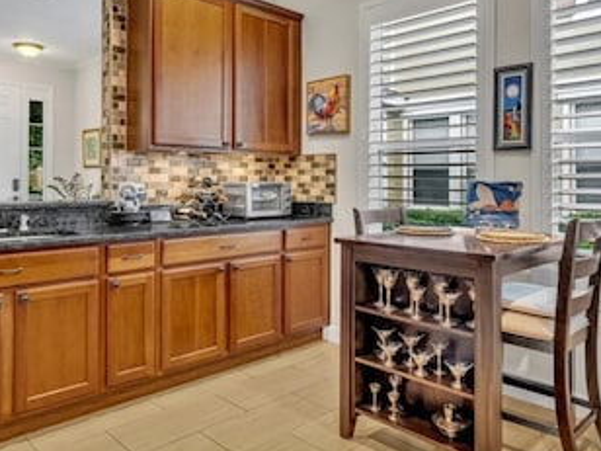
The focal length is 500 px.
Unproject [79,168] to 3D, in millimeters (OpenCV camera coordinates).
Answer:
(-1474, -388, 3281)

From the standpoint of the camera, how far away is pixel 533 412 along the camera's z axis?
2.68 m

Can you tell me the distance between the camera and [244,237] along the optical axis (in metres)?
3.21

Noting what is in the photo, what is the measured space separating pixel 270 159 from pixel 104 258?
1887 mm

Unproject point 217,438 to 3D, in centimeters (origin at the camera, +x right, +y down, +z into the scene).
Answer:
(-39, 97, 241)

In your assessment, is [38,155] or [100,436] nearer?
[100,436]

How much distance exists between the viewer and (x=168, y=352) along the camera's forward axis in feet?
9.37

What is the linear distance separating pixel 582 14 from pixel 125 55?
8.65 ft

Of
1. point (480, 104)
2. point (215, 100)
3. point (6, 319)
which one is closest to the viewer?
point (6, 319)

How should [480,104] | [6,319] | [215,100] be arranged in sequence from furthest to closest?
[215,100]
[480,104]
[6,319]

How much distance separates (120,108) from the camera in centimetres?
314

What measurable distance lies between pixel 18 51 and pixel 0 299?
199cm

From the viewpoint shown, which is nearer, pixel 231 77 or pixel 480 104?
pixel 480 104

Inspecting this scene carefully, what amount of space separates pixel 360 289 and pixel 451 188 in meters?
1.13

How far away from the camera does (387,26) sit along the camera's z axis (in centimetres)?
333

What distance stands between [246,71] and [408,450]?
8.57 feet

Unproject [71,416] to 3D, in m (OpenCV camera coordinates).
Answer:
(-1.15, 0.94, 2.58)

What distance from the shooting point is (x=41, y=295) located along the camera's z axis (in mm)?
2347

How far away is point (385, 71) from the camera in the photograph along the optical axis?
3.36 meters

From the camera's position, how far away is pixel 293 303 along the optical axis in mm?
3523

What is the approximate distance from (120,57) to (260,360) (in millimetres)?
2178

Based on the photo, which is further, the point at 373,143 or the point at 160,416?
the point at 373,143

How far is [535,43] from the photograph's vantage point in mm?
2608
